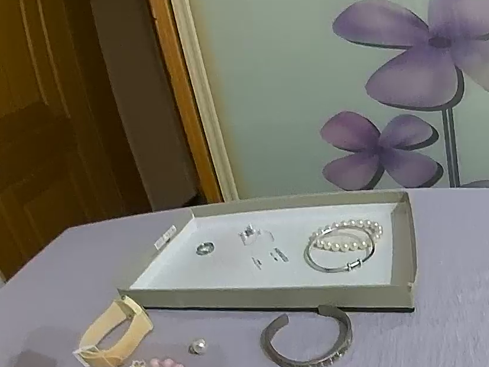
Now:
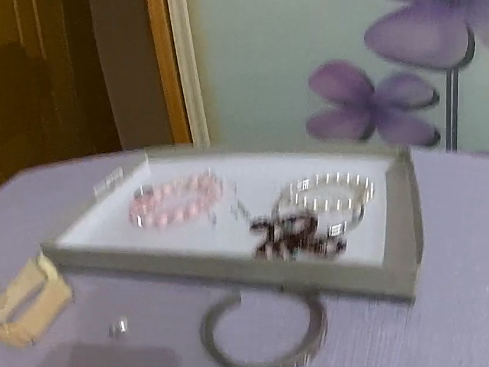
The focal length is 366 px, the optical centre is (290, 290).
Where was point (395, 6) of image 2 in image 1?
[390, 55]
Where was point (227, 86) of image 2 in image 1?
[249, 141]
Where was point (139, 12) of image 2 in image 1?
[152, 67]
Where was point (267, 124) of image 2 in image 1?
[288, 173]
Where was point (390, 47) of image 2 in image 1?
[389, 94]
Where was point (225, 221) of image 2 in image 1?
[267, 262]
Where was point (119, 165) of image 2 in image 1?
[171, 223]
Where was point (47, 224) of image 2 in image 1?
[112, 271]
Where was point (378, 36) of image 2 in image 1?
[378, 85]
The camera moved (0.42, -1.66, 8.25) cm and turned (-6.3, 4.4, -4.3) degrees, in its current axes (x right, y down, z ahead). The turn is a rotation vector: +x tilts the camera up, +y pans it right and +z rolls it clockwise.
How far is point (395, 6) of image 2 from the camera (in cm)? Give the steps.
In image 1: (390, 55)
Lens distortion: too large to triangulate
Estimated depth ≈ 50.4 cm
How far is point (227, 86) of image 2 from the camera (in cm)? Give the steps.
In image 1: (249, 141)
Lens distortion: too large to triangulate
Estimated depth ≈ 69.2 cm
